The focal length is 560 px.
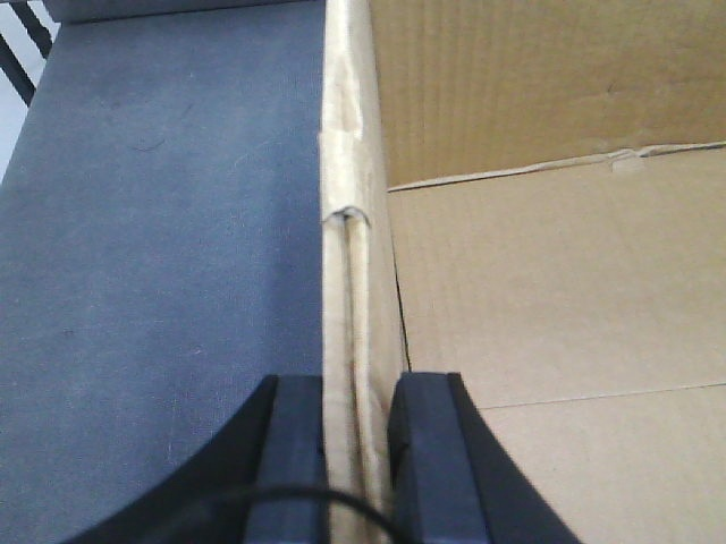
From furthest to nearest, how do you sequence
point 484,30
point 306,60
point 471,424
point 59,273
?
point 306,60
point 59,273
point 484,30
point 471,424

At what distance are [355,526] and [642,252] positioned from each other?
0.920ft

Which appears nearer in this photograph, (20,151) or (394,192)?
(394,192)

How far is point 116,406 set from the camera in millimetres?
497

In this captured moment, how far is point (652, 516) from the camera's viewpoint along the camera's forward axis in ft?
0.834

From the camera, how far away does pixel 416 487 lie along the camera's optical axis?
7.5 cm

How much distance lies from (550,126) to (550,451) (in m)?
0.176

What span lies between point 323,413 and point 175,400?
0.444 meters

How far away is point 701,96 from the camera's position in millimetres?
311

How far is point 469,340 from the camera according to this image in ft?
0.978

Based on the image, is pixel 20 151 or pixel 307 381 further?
pixel 20 151

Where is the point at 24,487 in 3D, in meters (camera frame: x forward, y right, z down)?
(0.462, -0.266, 0.196)

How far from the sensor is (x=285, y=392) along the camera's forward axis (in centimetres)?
9.6

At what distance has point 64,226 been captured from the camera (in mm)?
624

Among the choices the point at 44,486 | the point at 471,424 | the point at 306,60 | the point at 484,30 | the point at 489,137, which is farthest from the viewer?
the point at 306,60

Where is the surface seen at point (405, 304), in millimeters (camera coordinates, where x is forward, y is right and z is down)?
(323, 32, 32)

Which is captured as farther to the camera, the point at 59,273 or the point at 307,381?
the point at 59,273

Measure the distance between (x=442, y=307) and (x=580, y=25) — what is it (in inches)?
6.13

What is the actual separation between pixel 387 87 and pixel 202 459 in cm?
23.4

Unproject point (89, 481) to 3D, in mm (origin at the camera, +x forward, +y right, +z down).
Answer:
(461, -212, 190)

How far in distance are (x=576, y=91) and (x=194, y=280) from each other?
1.304 feet

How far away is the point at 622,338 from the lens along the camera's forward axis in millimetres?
292

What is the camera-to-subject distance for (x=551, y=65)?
0.931 ft
